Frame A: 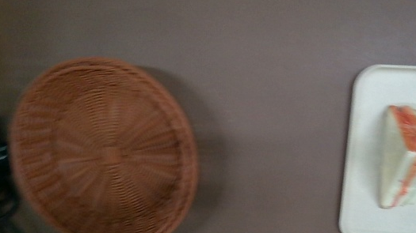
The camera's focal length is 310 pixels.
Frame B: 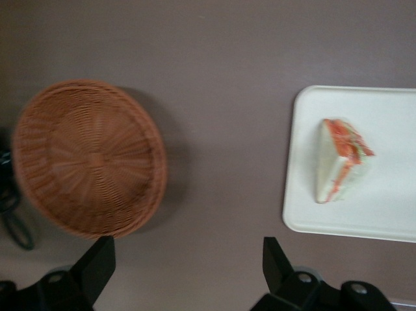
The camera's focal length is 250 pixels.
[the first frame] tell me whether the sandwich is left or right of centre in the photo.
Right

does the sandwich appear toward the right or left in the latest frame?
Right

